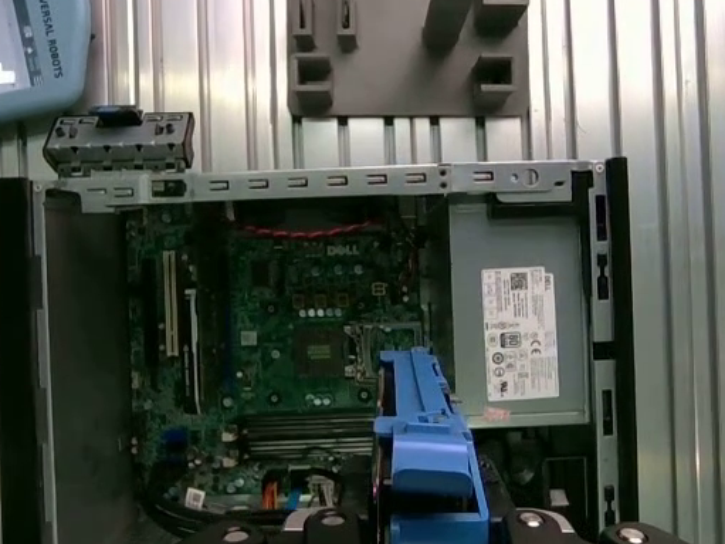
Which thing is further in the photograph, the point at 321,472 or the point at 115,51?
the point at 115,51

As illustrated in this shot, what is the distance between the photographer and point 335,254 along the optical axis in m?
0.469

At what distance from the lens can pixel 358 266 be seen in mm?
462

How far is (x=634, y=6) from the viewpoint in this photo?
0.474 meters

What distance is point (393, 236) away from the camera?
467mm

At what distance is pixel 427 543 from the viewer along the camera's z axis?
0.394ft

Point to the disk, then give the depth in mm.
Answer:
(423, 456), 125 mm

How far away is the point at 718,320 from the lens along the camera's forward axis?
47.8cm

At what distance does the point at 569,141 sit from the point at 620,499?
0.294m

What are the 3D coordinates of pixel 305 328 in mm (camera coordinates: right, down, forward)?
(-47, 47, 471)

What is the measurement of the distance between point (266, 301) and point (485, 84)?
0.257 m

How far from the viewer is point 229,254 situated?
0.473 m

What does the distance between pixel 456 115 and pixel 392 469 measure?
0.393m

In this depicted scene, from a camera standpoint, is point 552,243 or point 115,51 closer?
point 552,243

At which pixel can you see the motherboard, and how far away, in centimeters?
(304, 318), 47.1 centimeters

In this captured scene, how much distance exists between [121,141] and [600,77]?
39.0 centimetres

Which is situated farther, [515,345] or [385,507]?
[515,345]

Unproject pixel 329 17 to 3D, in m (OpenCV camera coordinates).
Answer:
(-0.028, -0.216, 0.472)

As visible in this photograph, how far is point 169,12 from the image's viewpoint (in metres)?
0.482
